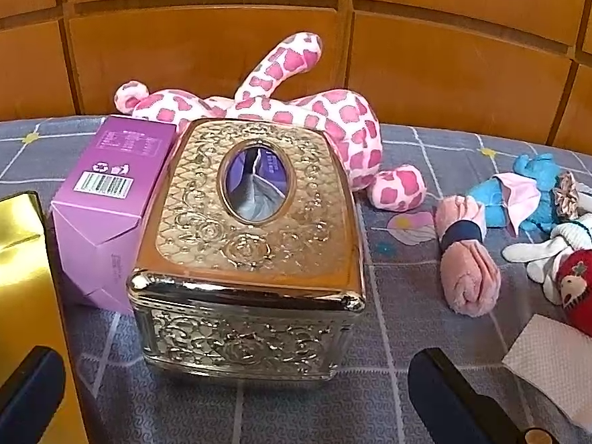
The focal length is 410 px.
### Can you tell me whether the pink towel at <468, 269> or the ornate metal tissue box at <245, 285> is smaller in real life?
The pink towel.

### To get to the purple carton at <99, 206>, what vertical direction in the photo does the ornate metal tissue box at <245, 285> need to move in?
Up.

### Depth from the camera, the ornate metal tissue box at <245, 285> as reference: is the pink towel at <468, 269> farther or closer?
Farther.

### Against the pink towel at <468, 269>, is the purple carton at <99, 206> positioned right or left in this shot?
Left.

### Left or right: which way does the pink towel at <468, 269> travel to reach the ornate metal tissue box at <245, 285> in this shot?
Left.

